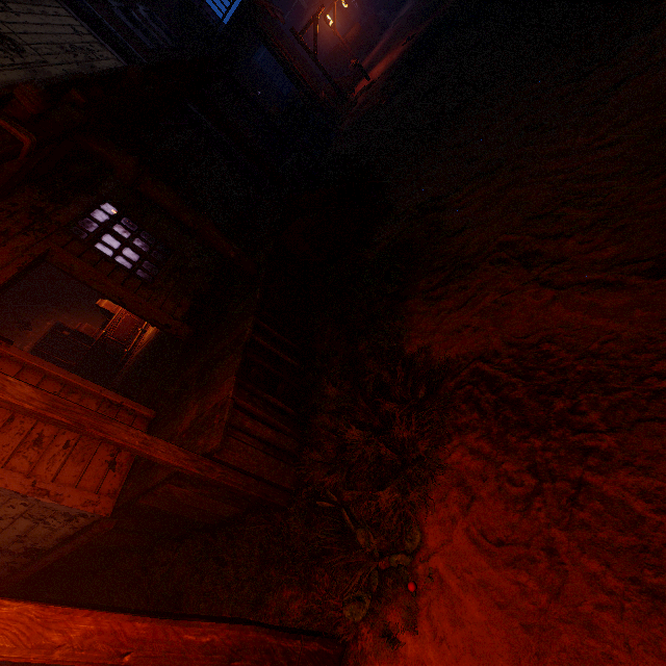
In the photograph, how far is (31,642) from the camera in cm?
123

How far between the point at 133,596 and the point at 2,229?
4982 mm

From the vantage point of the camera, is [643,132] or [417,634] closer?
[417,634]

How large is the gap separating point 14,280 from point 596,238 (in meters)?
6.14

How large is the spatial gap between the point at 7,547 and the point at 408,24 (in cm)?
2200

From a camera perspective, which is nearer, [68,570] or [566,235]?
[566,235]

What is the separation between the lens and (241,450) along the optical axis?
2.98m

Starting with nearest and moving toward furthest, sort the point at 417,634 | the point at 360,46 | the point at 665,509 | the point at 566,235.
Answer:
1. the point at 665,509
2. the point at 417,634
3. the point at 566,235
4. the point at 360,46

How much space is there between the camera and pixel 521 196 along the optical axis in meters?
3.39

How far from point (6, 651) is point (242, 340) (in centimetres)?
271

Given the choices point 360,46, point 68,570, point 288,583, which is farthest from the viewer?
point 360,46

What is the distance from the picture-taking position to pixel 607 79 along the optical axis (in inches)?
136

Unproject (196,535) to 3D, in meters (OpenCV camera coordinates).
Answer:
(-1.60, 2.36, 3.89)

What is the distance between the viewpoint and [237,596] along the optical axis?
290cm

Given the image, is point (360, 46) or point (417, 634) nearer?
point (417, 634)

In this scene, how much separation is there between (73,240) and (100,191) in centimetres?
143

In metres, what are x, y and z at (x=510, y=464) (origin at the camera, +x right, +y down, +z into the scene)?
(1.10, 0.81, 2.06)

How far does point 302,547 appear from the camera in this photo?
110 inches

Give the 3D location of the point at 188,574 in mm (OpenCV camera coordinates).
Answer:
(-1603, 2691, 3703)

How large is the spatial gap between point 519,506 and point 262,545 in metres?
2.32

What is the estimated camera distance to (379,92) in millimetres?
11430

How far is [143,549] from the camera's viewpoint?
4.71 m

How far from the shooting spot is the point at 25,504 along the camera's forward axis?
336cm
